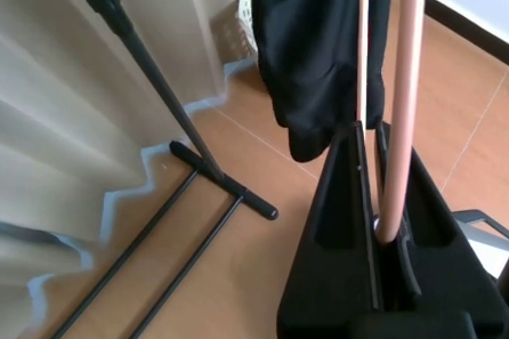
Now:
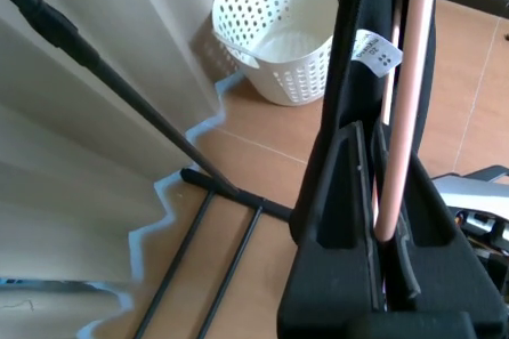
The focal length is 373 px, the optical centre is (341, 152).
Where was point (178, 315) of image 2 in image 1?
[135, 285]
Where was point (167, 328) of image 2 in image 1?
[121, 295]
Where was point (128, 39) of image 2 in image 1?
[154, 7]
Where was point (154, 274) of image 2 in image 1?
[120, 239]
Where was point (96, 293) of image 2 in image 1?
[58, 247]
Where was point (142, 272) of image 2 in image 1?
[109, 234]
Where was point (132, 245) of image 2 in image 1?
[106, 206]
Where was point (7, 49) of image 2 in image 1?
out of view
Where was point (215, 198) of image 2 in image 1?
[198, 177]
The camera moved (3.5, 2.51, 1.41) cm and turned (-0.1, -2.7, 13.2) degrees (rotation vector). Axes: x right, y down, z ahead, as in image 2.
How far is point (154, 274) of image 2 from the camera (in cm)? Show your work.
Match in image 1: (120, 239)
Lens distortion: small
With the camera's turn undone = (120, 239) rotated by (0.1, 2.7, -13.2) degrees = (168, 281)
Shift in x = 168 - 154 = 14 px
Pixels from centre = 168 - 341 = -173 px
Depth = (focal length · move right - pixels from centre · move ahead) / shift = (373 · 3.5 - (-173) · 1.41) / 14 = (1305.5 - (-243.93)) / 14 = 1549.43 / 14 = 110.7 cm
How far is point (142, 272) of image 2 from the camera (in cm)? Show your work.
Match in image 1: (109, 234)
Lens distortion: small
With the camera's turn undone = (109, 234) rotated by (0.1, 2.7, -13.2) degrees = (156, 279)
Shift in x = 156 - 142 = 14 px
Pixels from centre = 156 - 341 = -185 px
Depth = (focal length · move right - pixels from centre · move ahead) / shift = (373 · 3.5 - (-185) · 1.41) / 14 = (1305.5 - (-260.85)) / 14 = 1566.35 / 14 = 111.9 cm
